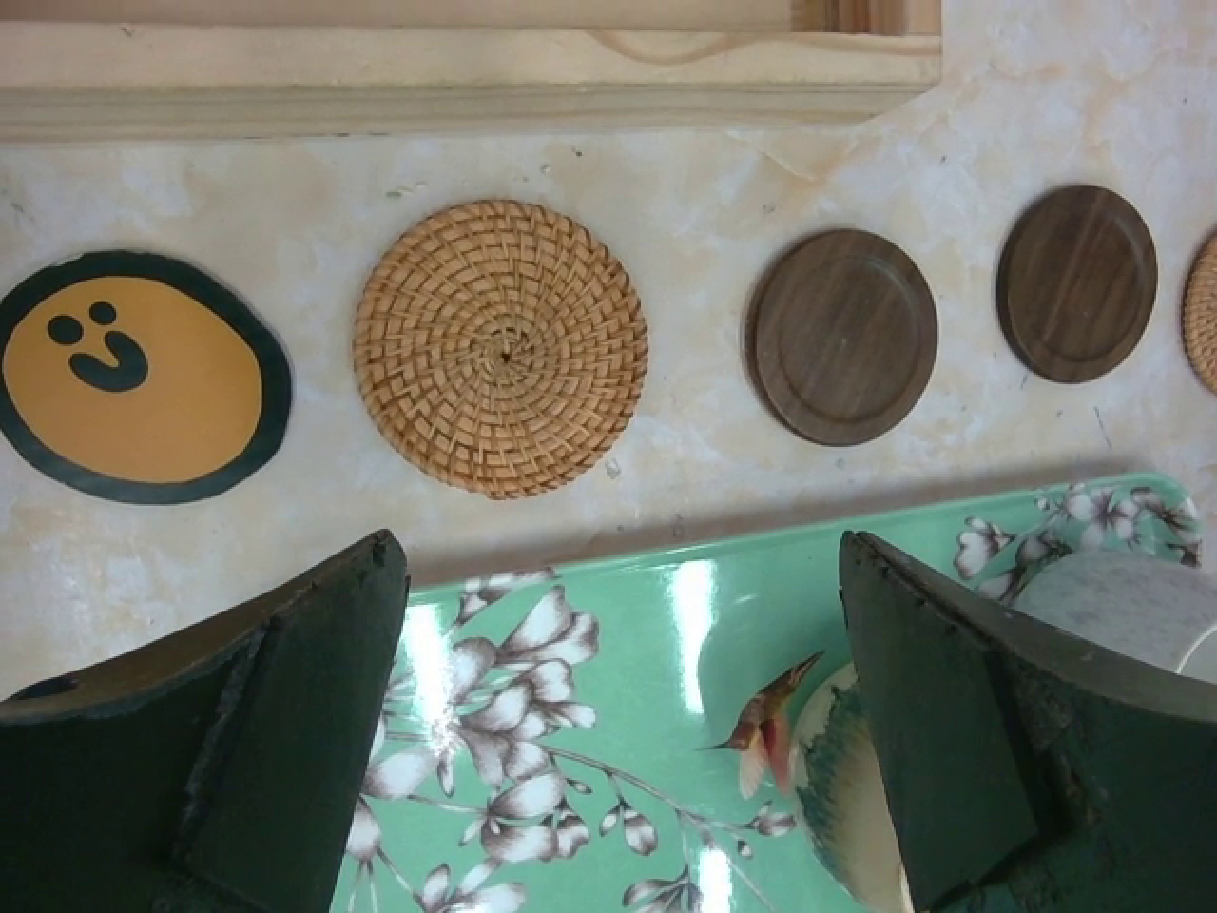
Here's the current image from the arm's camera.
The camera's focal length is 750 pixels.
What's the distance between the woven rattan coaster located at (501, 328) and the green floral tray located at (542, 778)?
18 cm

What's the distance between the dark brown wooden coaster located at (1079, 265) and the yellow smiley-face coaster located at (145, 385)?
39 cm

From this photo, how wide is the woven rattan coaster located at (501, 328)?
11 cm

